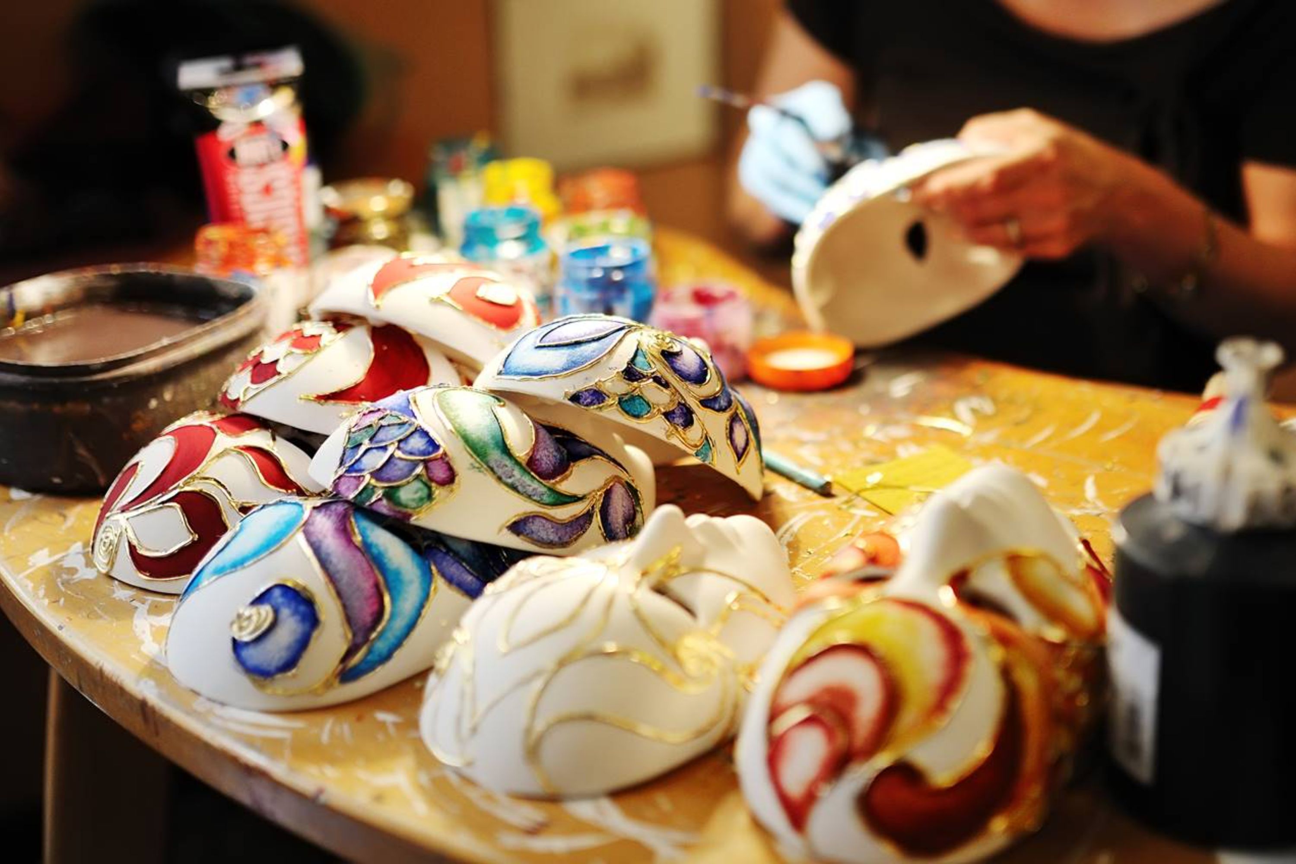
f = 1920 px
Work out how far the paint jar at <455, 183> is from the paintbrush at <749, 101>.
Just about 1.0 feet.

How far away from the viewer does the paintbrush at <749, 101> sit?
It's roughly 4.9 feet from the lens.

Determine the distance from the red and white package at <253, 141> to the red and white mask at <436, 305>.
The distance is about 1.3 feet.

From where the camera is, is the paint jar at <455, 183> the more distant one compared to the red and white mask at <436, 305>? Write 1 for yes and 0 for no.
1

